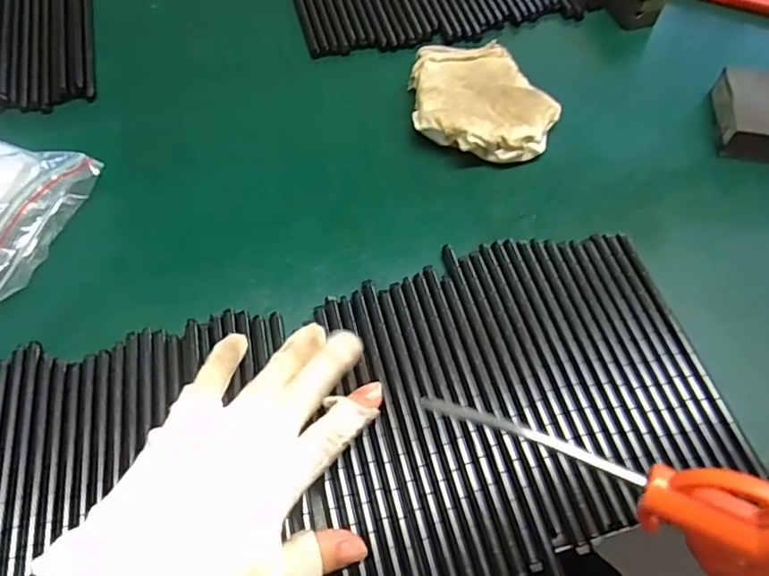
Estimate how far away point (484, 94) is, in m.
0.388
